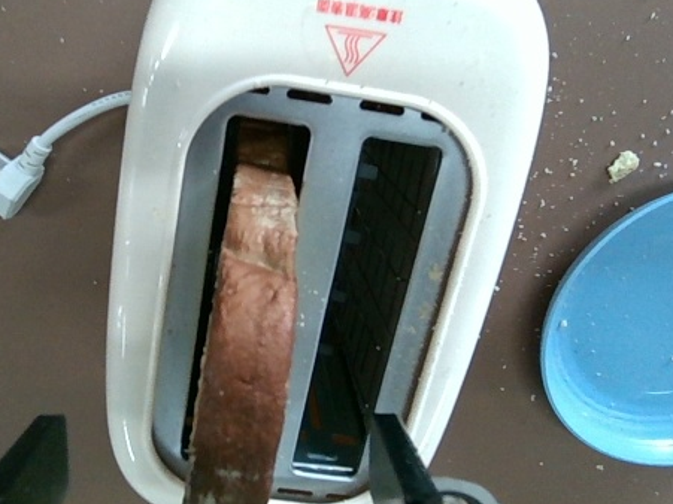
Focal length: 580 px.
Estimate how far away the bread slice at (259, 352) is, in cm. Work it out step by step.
Real span ≈ 1.8 cm
Opposite edges: (205, 345), (291, 357)
Span in the image = √((291 - 205)² + (357 - 345)²) = 87 px
Depth = focal length · real span / span in the image = 580 · 1.8 / 87 = 12.0 cm
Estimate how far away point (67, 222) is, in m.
0.345
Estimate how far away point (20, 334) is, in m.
0.370
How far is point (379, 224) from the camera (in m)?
0.201
